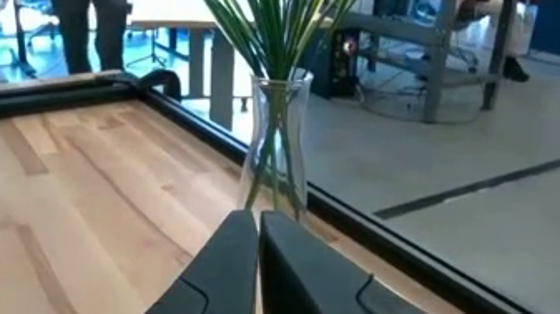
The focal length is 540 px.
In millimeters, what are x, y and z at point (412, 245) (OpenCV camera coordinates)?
(100, 67, 428)

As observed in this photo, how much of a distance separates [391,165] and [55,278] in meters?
2.494

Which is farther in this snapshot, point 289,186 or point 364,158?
point 364,158

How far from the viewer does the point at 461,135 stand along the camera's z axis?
10.598 ft

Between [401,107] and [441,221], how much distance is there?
4.970 ft

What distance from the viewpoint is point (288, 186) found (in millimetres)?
427

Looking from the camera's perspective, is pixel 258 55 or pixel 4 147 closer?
pixel 258 55

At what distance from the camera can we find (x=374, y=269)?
1.375 feet

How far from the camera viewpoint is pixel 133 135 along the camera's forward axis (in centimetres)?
65.1

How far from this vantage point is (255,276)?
77mm

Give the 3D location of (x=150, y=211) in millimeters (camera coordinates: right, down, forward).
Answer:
(-118, 50, 481)

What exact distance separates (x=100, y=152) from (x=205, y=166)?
127 mm

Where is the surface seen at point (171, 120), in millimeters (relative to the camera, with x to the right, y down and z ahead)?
(-145, -49, 710)

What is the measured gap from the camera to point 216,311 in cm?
6.5

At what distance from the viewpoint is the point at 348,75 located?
12.441 ft

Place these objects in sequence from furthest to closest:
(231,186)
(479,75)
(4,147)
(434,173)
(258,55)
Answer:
(479,75) → (434,173) → (4,147) → (231,186) → (258,55)

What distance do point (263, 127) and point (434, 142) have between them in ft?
9.252

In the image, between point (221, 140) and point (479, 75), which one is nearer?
point (221, 140)

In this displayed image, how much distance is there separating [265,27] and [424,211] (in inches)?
81.23

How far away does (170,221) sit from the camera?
18.42 inches

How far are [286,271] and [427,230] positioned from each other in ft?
7.215

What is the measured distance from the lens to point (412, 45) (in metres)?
3.860

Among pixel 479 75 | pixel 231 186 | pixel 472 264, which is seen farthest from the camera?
pixel 479 75
